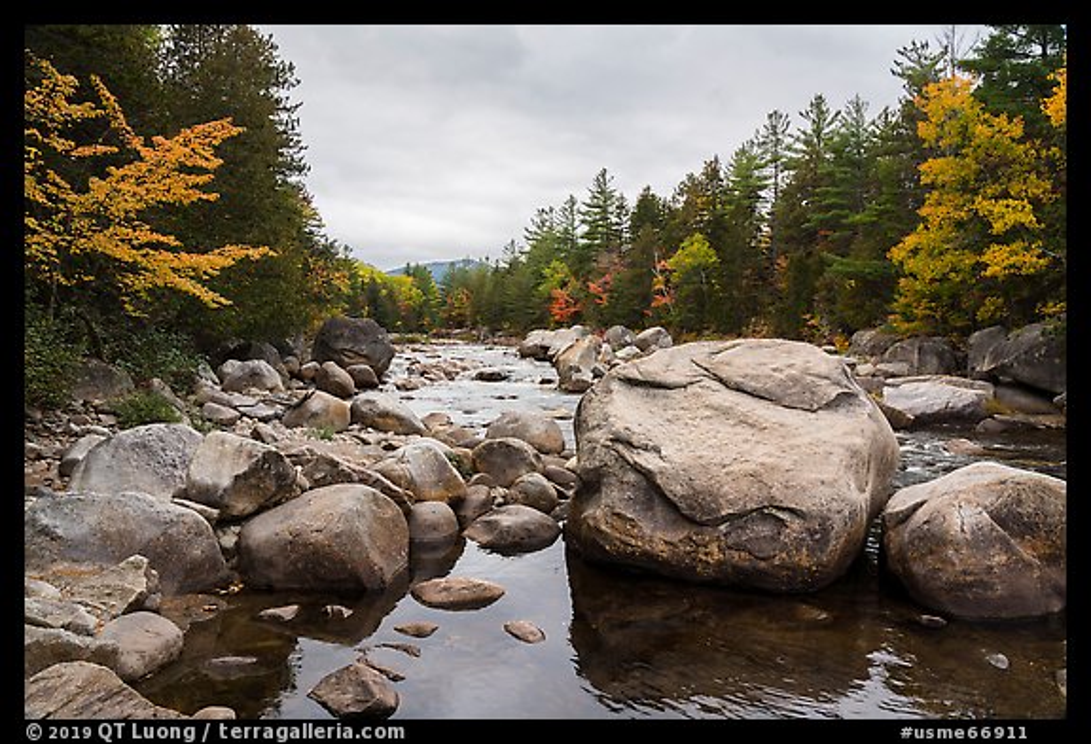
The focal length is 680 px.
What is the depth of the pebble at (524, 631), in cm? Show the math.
Edges: (506, 622), (543, 640)
Real size: about 34.5 cm
Size in the image = sqrt((543 - 506)^2 + (640 - 622)^2) = 41 px
Depth = focal length * real size / size in the image = 680 * 34.5 / 41 = 572.2 cm
